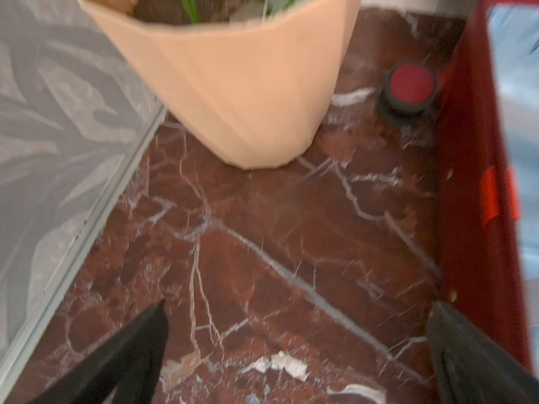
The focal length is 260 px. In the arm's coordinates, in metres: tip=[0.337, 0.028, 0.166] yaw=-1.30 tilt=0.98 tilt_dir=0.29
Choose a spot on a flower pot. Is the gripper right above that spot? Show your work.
Flower pot: at (245, 79)
Where the gripper would land: (301, 321)
Offset right in the picture ≈ -0.030 m
Offset up in the picture ≈ 0.115 m
Picture right, in the arm's axes = (cos(yaw), sin(yaw)) = (cos(-1.30), sin(-1.30)) = (0.267, -0.964)
Picture up, in the arm's axes = (-sin(yaw), cos(yaw)) = (0.964, 0.267)
Move = offset right × picture right + offset up × picture up = -0.030 × (0.267, -0.964) + 0.115 × (0.964, 0.267) = (0.103, 0.060) m
New position = tip + move = (0.337, 0.028) + (0.103, 0.060) = (0.440, 0.088) m
Length of the move = √(0.103² + 0.060²) = 0.119 m
Lined up (within 0.02 m)? 0.119 ≥ 0.02, so no
